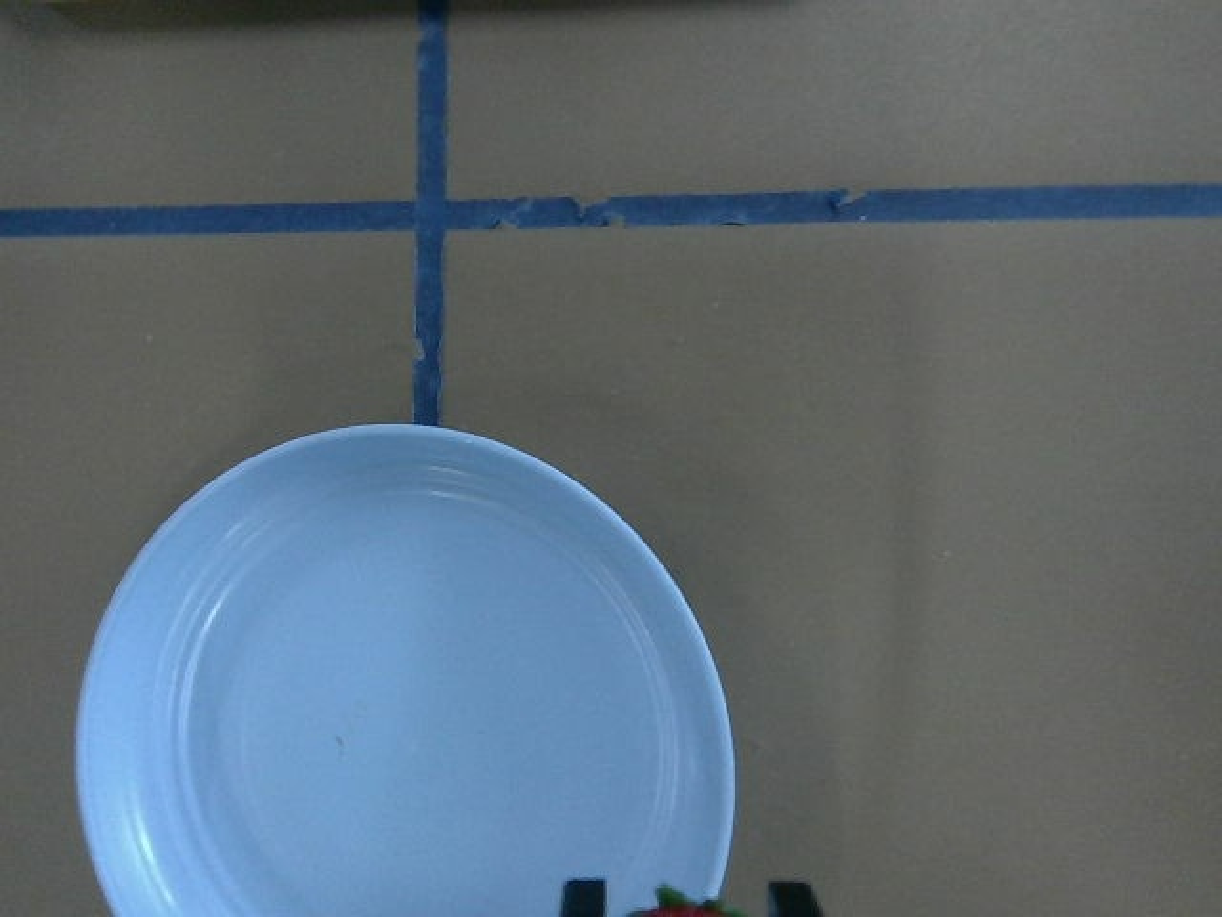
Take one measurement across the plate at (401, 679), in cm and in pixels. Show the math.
Real size ≈ 18.9 cm
Opposite edges: (88, 670), (715, 670)
Size in pixels = 715 - 88 = 627 px
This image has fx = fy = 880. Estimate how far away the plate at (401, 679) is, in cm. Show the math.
Depth = focal length × real size / size in pixels = 880 × 18.9 / 627 = 26.5 cm
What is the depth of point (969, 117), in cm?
26.4
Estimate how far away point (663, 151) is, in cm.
27.5
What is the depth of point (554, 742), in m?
0.272
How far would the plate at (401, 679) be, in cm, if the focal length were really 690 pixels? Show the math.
Depth = focal length × real size / size in pixels = 690 × 18.9 / 627 = 20.8 cm
